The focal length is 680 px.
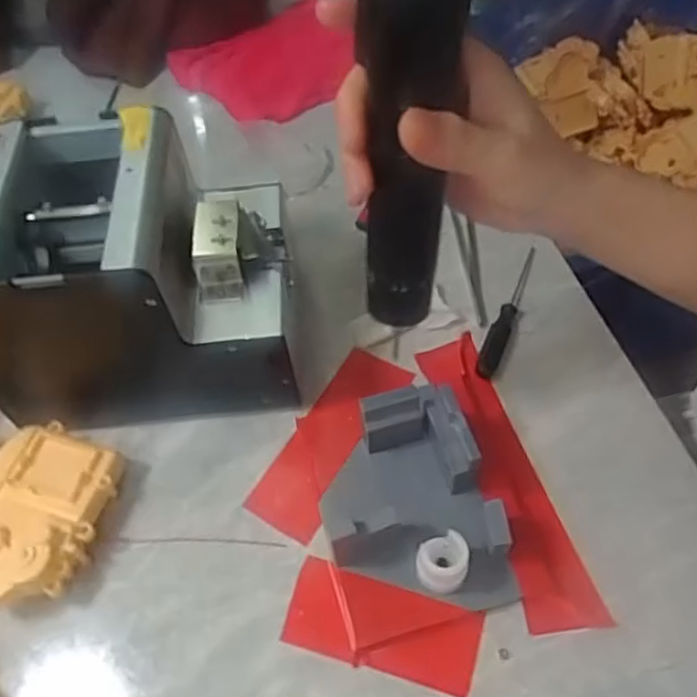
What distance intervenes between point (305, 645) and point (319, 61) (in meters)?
0.503

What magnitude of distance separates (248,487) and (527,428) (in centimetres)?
17.4

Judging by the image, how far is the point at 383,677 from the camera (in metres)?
0.347

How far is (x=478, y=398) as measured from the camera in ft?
1.424

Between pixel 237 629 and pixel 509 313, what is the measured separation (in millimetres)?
264

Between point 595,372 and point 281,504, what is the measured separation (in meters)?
0.217

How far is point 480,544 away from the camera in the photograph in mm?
371

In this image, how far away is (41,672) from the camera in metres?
0.360

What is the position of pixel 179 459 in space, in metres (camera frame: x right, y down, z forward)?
(-0.106, 0.070, 0.426)

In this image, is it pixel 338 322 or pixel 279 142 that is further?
pixel 279 142

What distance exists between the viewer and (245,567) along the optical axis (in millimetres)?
384

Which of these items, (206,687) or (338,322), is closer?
(206,687)

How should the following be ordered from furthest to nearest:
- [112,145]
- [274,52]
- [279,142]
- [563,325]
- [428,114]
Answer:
[274,52]
[279,142]
[563,325]
[112,145]
[428,114]

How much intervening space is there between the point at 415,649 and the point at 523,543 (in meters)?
0.080

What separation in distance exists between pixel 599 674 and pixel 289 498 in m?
0.189

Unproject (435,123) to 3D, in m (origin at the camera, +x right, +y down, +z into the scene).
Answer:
(0.033, -0.086, 0.259)

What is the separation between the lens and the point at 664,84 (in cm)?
77.0

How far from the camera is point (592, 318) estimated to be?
1.519 feet

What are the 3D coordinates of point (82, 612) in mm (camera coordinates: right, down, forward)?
(-147, 146, 376)

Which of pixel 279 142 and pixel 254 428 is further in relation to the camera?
pixel 279 142

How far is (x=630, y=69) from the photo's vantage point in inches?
32.94

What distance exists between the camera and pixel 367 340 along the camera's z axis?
461 mm

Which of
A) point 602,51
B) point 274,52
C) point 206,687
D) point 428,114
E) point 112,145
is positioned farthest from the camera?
point 602,51
